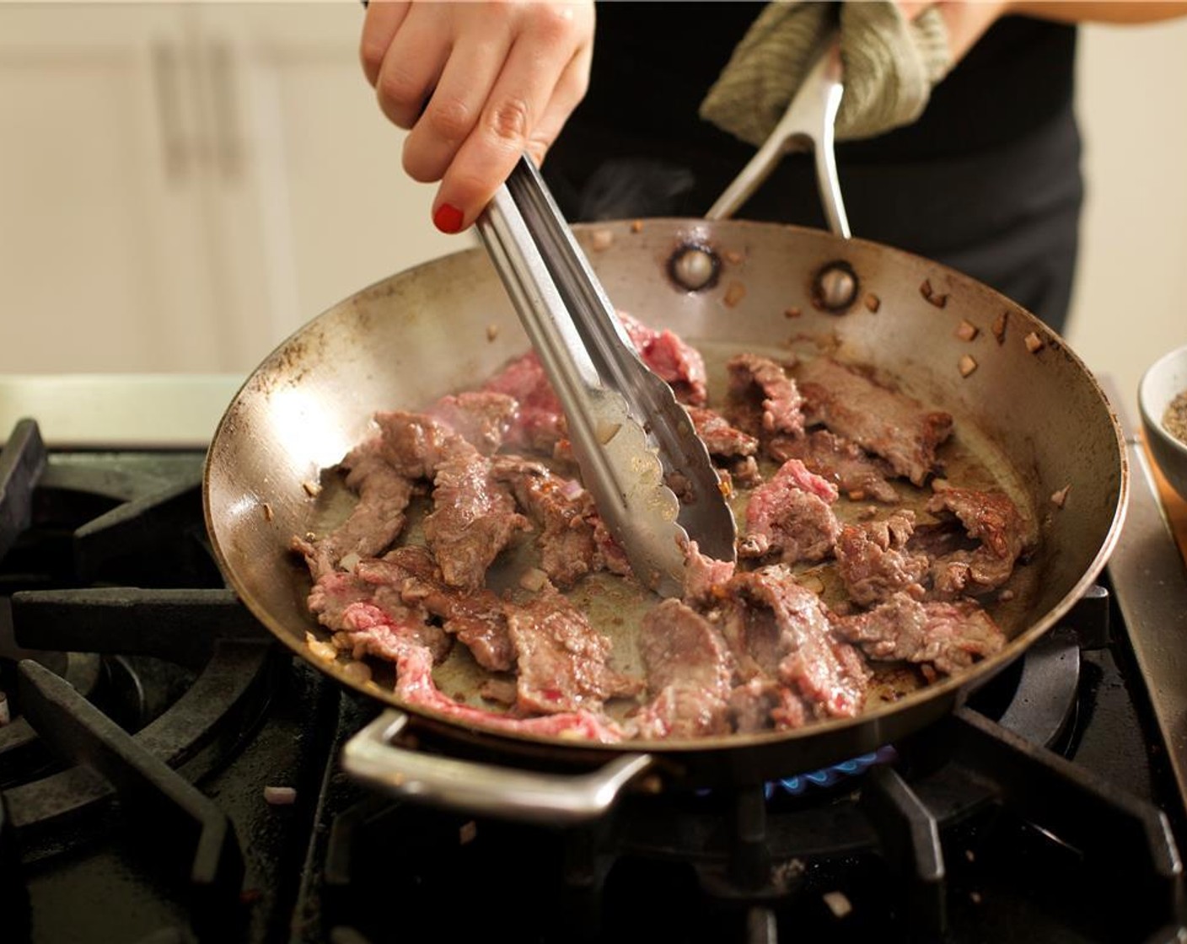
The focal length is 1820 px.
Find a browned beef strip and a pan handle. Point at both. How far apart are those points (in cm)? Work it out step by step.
Browned beef strip: pixel (443, 705), depth ~ 60.0 cm
Pan handle: pixel (482, 780), depth ~ 49.5 cm
Offset in the image plane ~ 2.1 cm
Depth offset = 60.0 - 49.5 = 10.5 cm
Distance = sqrt(offset in the image plane**2 + depth offset**2) = sqrt(2.1**2 + 10.5**2) = 10.7 cm
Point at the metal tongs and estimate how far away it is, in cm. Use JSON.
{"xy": [605, 392], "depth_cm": 65.8}
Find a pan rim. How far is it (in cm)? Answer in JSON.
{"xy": [686, 745], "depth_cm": 52.3}
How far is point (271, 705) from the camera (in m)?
0.629
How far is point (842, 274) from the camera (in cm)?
78.5
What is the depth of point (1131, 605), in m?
0.658
